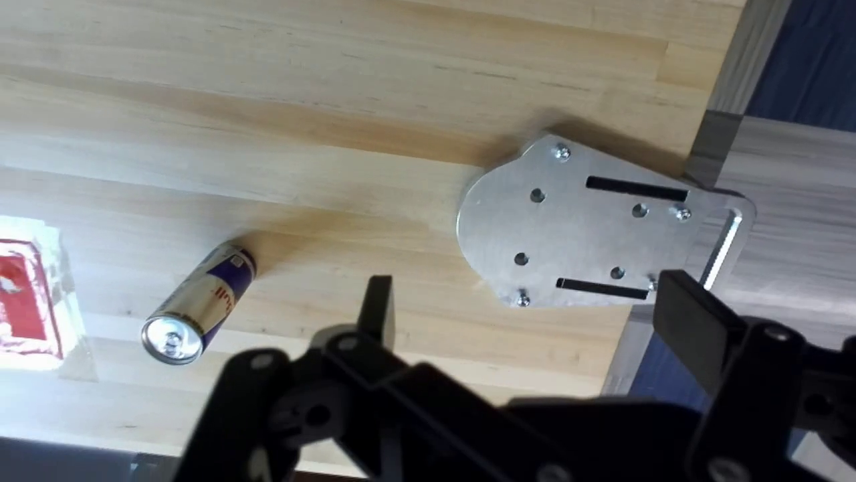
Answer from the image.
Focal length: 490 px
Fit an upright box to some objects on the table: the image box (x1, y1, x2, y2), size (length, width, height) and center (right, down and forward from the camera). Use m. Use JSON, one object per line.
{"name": "red bull can", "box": [141, 243, 257, 365], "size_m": [0.055, 0.049, 0.134], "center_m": [-0.209, 0.050, 0.468]}

